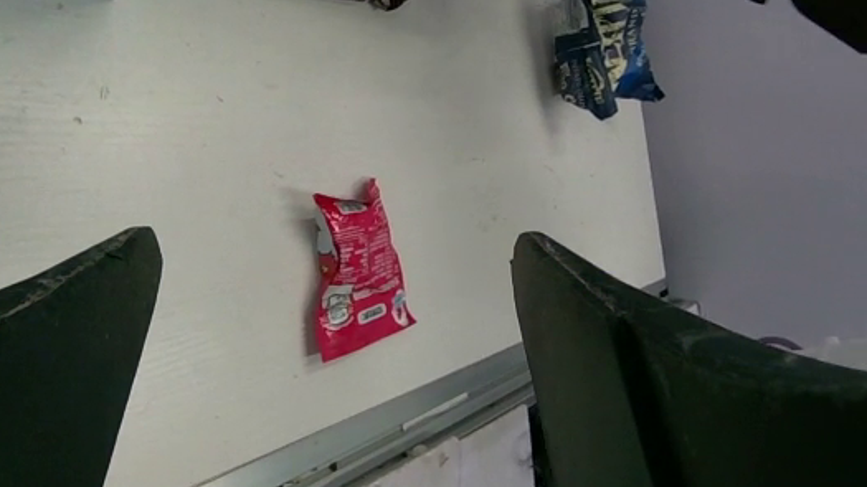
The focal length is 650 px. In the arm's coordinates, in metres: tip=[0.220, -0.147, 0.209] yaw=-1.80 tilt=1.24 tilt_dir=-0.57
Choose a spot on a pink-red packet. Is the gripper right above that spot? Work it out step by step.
Pink-red packet: at (362, 309)
Going straight down, the gripper lands at: (37, 274)
Offset right in the picture ≈ 0.194 m
Offset up in the picture ≈ -0.013 m
Picture right, in the arm's axes = (cos(yaw), sin(yaw)) = (cos(-1.80), sin(-1.80)) = (-0.227, -0.974)
Picture up, in the arm's axes = (-sin(yaw), cos(yaw)) = (0.974, -0.227)
Move = offset right * picture right + offset up * picture up = 0.194 * (-0.227, -0.974) + (-0.013) * (0.974, -0.227) = (-0.057, -0.186) m
Goal = tip + move = (0.220, -0.147) + (-0.057, -0.186) = (0.163, -0.333) m
Distance to move = sqrt((-0.057)^2 + (-0.186)^2) = 0.195 m
Lined up (within 0.02 m)? 0.195 >= 0.02, so no
